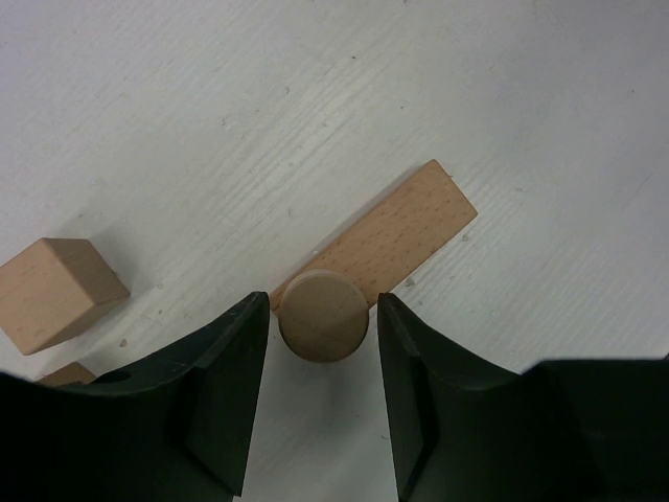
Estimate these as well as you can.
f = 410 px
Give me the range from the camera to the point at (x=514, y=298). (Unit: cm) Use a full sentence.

The point at (x=514, y=298) sits 18.7 cm from the camera.

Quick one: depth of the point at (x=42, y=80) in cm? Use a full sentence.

In this image, the depth of the point at (x=42, y=80) is roughly 16.7 cm.

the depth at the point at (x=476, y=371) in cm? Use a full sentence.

Measured from the camera, the point at (x=476, y=371) is 7.6 cm away.

